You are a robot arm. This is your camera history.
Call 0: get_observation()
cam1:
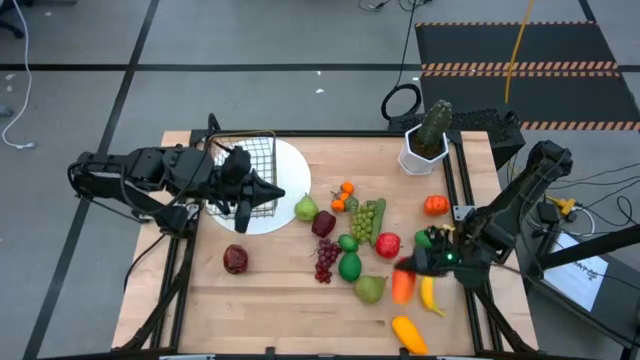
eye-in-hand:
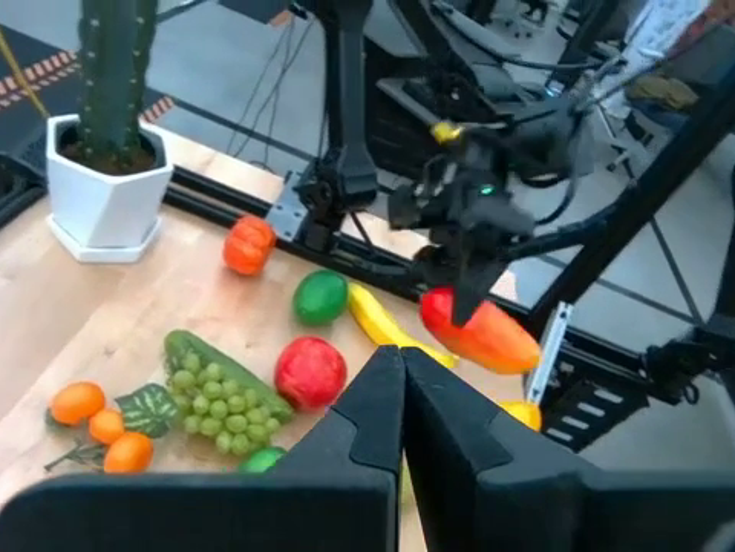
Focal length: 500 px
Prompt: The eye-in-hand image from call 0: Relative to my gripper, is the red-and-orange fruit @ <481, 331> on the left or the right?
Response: right

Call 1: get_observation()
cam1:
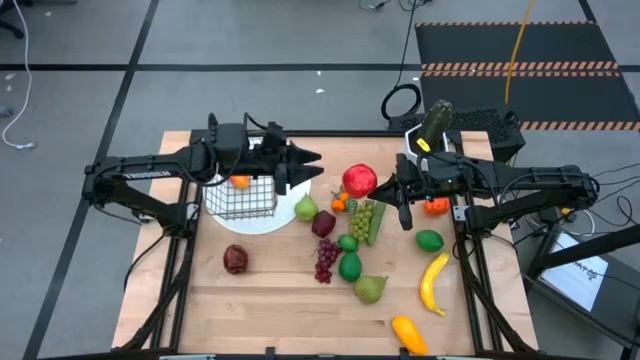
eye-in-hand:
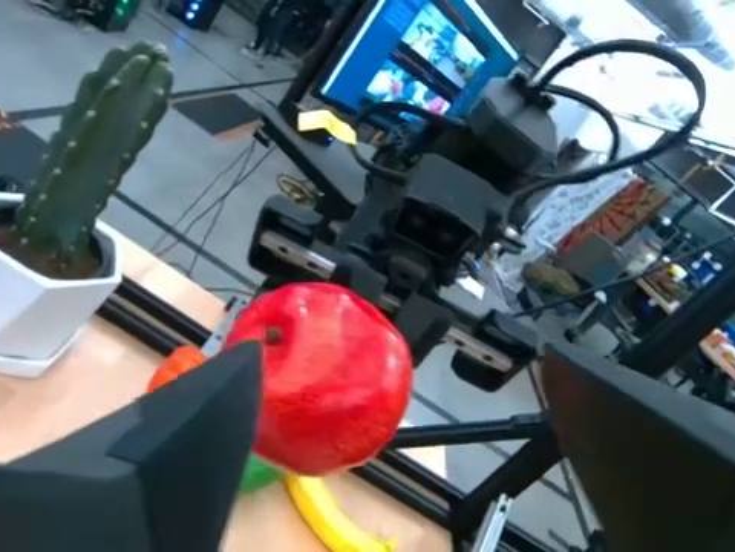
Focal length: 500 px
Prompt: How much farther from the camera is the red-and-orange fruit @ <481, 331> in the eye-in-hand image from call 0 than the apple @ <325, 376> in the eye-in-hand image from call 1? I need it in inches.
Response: 10.7

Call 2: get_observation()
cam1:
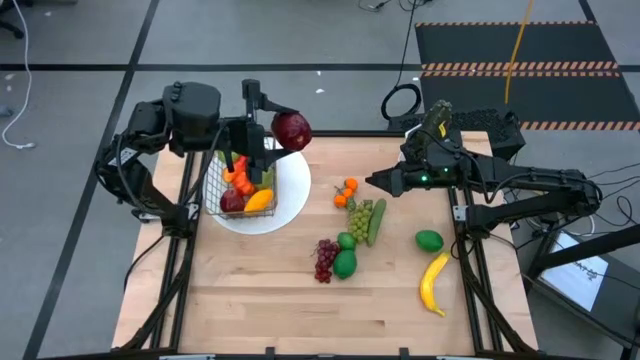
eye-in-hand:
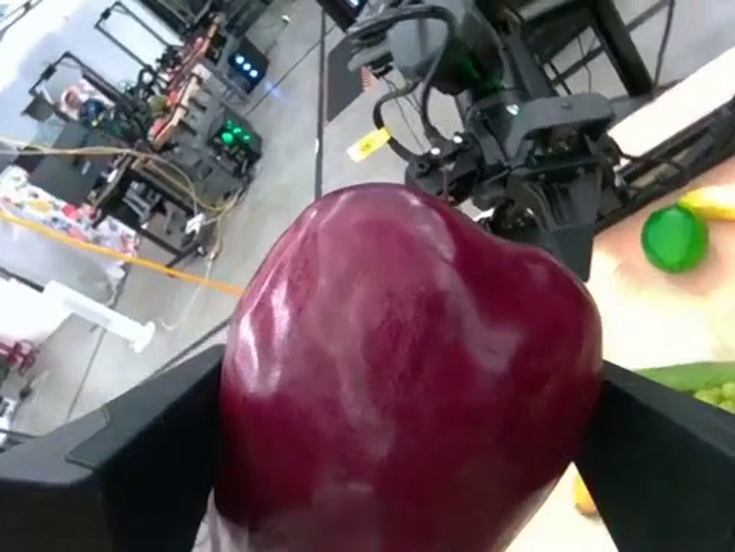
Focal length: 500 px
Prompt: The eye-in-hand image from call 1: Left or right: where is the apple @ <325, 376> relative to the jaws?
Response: left

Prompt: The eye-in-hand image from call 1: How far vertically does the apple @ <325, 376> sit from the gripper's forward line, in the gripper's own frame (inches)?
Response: down 1.5

